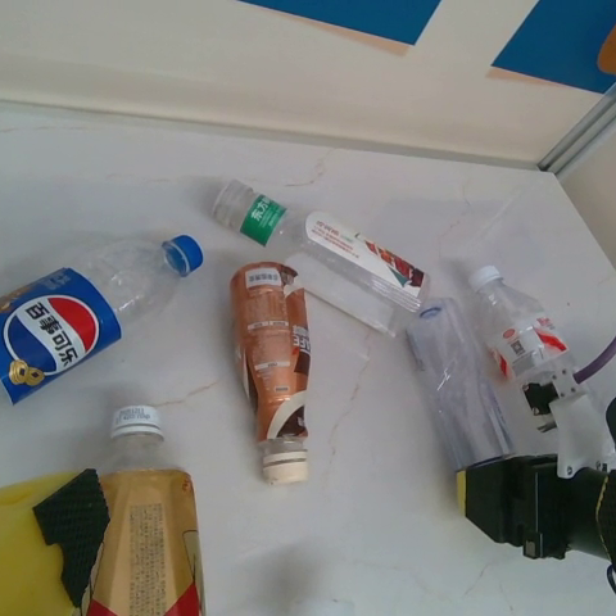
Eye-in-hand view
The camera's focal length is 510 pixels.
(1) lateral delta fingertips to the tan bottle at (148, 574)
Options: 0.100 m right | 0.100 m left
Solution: 0.100 m left
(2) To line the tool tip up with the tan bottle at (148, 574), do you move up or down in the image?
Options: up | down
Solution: down
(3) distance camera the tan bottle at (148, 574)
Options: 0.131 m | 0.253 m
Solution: 0.253 m
